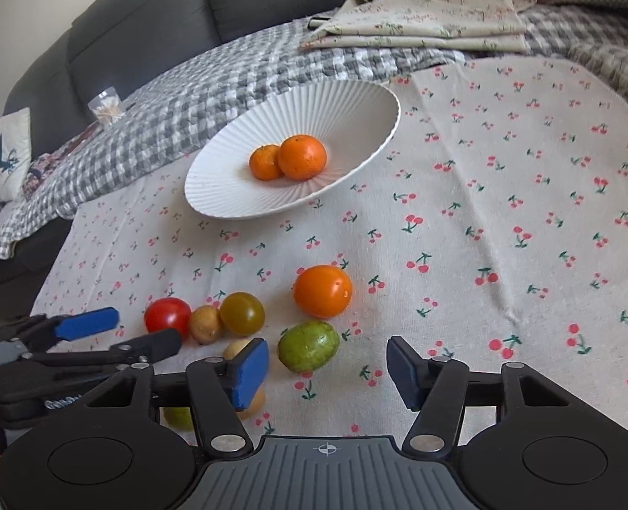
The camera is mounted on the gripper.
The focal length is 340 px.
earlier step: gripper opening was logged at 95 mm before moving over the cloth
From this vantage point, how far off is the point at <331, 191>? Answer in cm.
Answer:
28.4 centimeters
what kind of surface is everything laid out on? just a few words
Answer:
a white cloth with a cherry print
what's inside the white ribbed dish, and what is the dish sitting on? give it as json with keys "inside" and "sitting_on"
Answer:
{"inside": "two orange fruits", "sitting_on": "cherry-print cloth"}
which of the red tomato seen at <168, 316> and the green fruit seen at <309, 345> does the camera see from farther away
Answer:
the red tomato
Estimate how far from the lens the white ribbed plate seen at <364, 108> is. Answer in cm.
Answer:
30.4 centimeters
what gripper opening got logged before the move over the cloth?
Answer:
the gripper opening was logged at 95 mm.
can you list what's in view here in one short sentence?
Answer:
there's a white ribbed dish, several small round fruits in orange, red, green and brown, patterned cloths, a dark sofa and some black gripper parts with blue tips.
